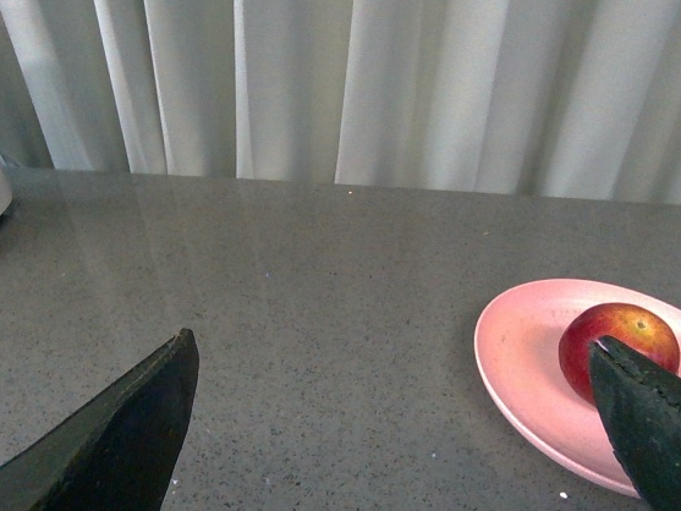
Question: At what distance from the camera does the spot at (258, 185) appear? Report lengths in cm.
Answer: About 74.6 cm.

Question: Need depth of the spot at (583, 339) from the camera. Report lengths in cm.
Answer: About 36.7 cm.

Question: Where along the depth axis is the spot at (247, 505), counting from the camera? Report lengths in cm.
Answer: About 31.6 cm.

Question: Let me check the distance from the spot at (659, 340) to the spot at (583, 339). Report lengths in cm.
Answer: About 4.9 cm.

